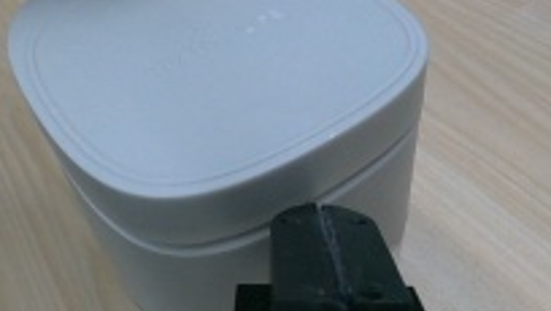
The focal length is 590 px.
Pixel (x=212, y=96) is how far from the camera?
Maybe 8.9 cm.
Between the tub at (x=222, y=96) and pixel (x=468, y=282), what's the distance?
Around 15.2 cm.
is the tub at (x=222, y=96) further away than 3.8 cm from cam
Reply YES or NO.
YES
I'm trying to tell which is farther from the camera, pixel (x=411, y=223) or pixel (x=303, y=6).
It's pixel (x=411, y=223).
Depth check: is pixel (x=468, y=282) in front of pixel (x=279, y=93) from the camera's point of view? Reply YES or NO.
NO
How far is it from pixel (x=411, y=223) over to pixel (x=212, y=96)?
Around 15.6 cm.
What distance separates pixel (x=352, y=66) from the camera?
Estimated at 9.2 cm.
